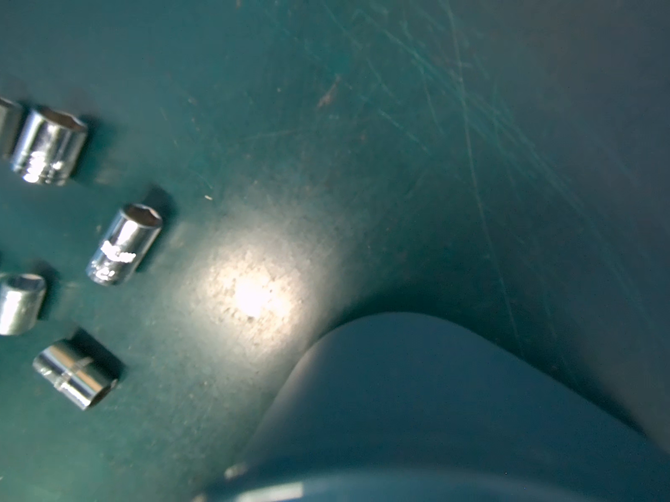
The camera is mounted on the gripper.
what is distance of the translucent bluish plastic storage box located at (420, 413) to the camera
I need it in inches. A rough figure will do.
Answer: 2 in
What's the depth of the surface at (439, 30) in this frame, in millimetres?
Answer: 76 mm
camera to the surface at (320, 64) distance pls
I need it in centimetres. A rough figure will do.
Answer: 8 cm
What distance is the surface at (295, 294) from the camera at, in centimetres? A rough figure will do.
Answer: 10 cm
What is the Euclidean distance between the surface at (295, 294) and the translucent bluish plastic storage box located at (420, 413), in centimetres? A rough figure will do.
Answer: 5 cm
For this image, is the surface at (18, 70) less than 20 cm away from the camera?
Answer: yes
